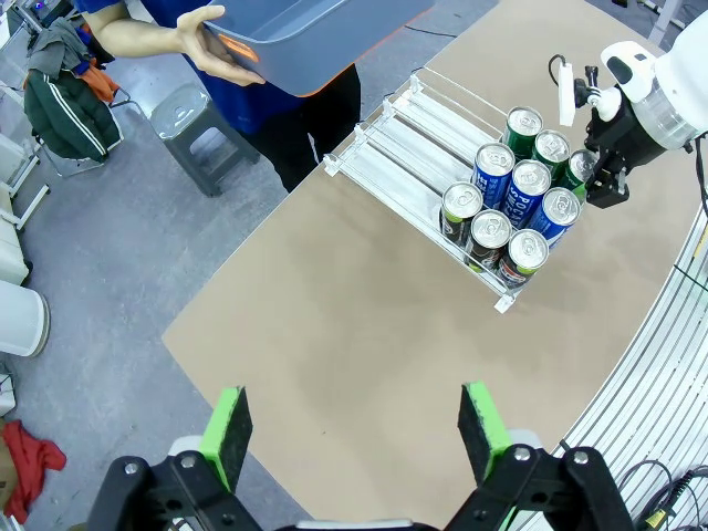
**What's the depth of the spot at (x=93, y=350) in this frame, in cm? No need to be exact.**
168

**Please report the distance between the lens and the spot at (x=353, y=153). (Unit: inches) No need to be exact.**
26

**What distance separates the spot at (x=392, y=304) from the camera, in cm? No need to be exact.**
59

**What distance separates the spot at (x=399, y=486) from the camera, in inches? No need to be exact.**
20

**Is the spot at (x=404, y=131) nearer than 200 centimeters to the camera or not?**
Yes

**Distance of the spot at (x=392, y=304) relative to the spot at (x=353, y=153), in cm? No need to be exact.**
27

